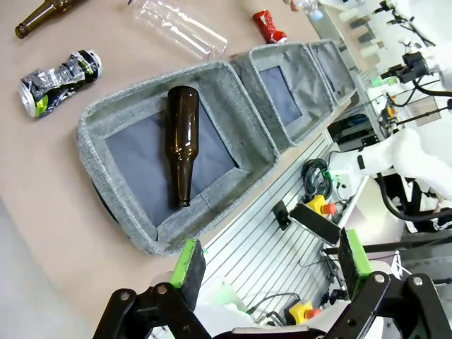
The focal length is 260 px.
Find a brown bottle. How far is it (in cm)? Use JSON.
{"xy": [182, 114], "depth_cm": 39.9}
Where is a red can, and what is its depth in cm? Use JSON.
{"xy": [263, 18], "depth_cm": 65.5}
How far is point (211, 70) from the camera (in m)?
0.434
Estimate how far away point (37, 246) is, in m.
0.270
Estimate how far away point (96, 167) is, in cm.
28.0
